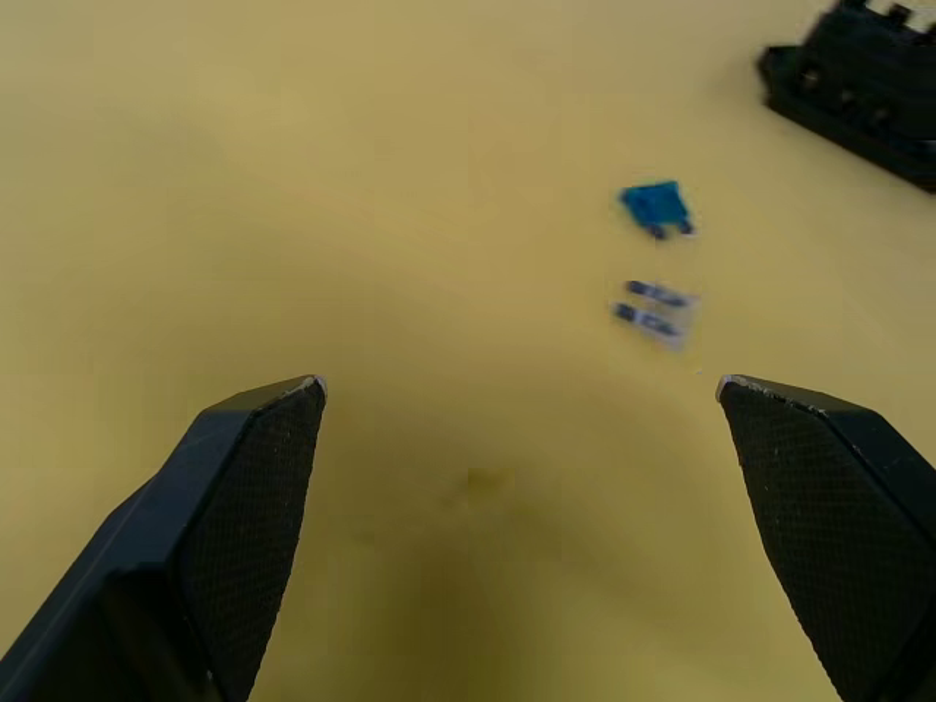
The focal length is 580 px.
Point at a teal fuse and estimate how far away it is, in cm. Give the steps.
Location: (655, 205)
Endpoints: (630, 215), (687, 206)
Apparent size = √((687 − 630)² + (215 − 206)²) = 58 px
Physical size ≈ 1.7 cm
Distance = focal length × physical size ÷ apparent size = 580 × 1.7 ÷ 58 = 17.0 cm
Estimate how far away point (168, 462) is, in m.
0.067
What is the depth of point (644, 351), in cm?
14.6
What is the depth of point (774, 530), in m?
0.087
